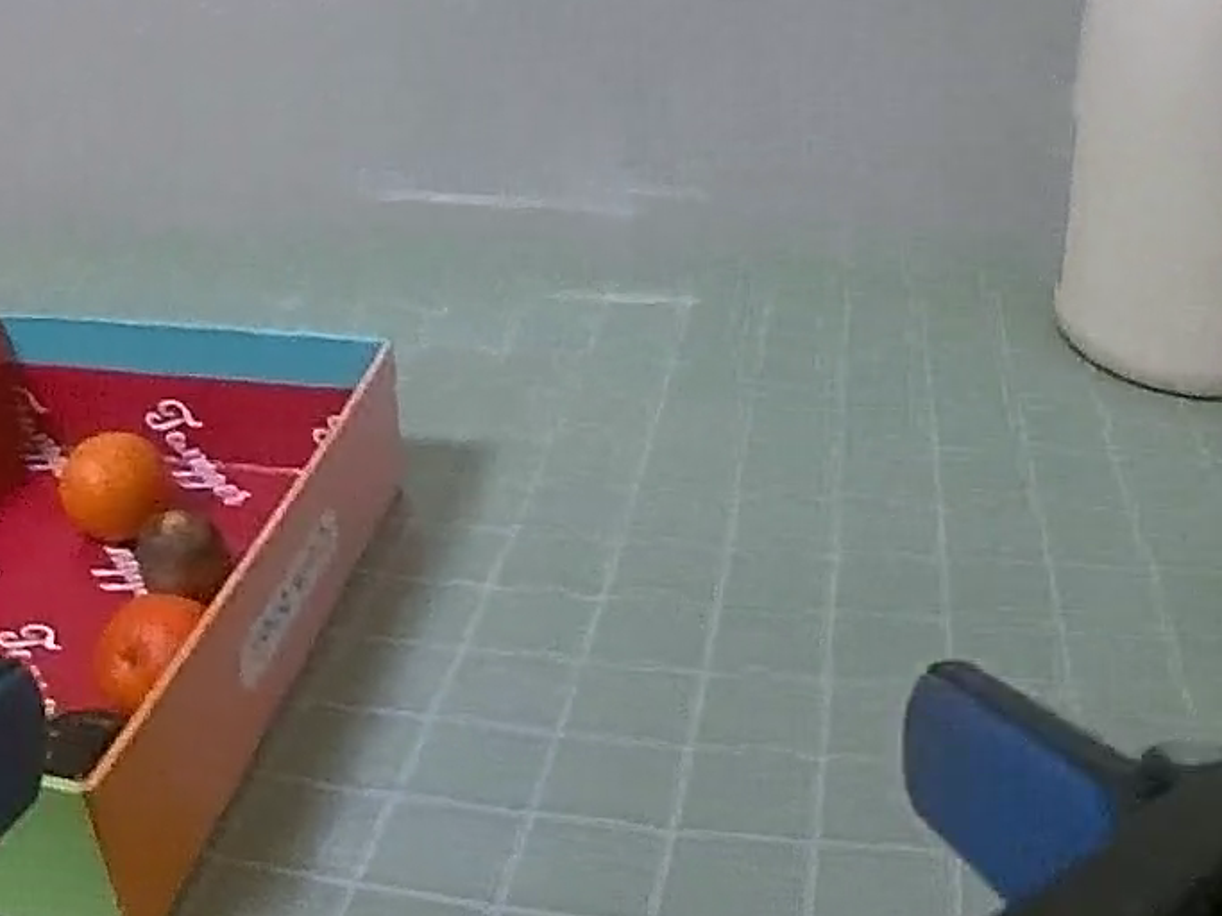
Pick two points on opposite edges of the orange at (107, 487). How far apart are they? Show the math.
Real size ≈ 3.9 cm
Edge pixels: (73, 522), (151, 443)
Size in the image = √((151 − 73)² + (522 − 443)²) = 111 px
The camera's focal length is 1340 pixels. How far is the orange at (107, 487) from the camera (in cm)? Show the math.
Depth = focal length × real size / size in the image = 1340 × 3.9 / 111 = 47.1 cm
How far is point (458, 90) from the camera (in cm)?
68.9
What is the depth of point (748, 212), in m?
0.669
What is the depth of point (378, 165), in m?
0.720
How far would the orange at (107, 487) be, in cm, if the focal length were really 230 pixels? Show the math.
Depth = focal length × real size / size in the image = 230 × 3.9 / 111 = 8.1 cm
